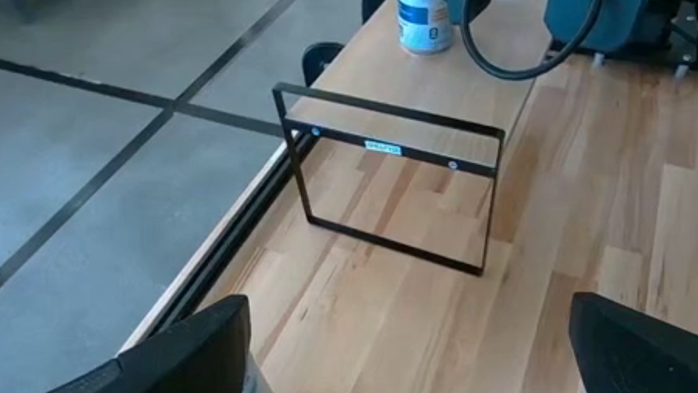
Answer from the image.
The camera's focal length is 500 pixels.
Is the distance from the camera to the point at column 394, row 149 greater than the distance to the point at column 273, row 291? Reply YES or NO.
NO

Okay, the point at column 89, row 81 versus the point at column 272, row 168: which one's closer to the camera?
the point at column 272, row 168

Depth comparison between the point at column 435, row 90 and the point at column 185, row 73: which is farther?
the point at column 185, row 73

